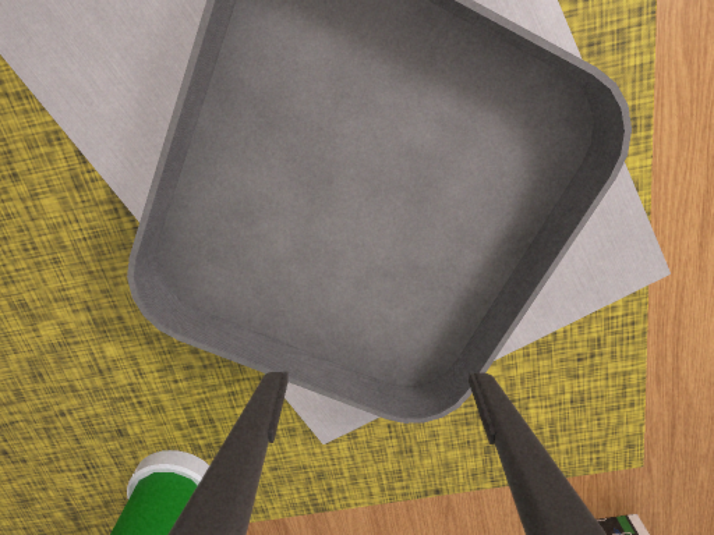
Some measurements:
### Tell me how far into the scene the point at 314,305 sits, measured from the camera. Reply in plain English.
The point at 314,305 sits about 433mm away.

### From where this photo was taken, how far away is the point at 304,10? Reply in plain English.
344mm, roughly.

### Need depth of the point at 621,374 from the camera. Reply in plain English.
Maybe 464mm.

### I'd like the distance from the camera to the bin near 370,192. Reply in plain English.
It's 394mm away.

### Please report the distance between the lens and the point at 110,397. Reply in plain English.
About 480mm from the camera.

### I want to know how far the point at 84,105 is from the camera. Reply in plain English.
373mm.

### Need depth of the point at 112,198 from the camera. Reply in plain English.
402mm from the camera.

